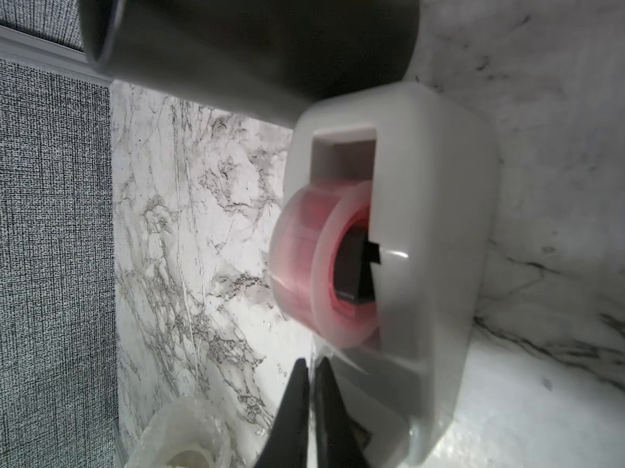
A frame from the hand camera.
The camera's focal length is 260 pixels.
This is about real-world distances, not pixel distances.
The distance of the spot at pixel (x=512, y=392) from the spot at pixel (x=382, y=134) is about 91 millimeters.
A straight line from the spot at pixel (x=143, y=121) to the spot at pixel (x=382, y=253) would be 409 millimeters long.
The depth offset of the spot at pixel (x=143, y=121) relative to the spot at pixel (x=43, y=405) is -193 millimeters.
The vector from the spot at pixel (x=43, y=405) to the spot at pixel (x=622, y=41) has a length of 878 millimeters.
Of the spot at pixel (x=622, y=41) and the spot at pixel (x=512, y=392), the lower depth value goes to the spot at pixel (x=622, y=41).
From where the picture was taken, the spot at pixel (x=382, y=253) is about 67 millimeters away.
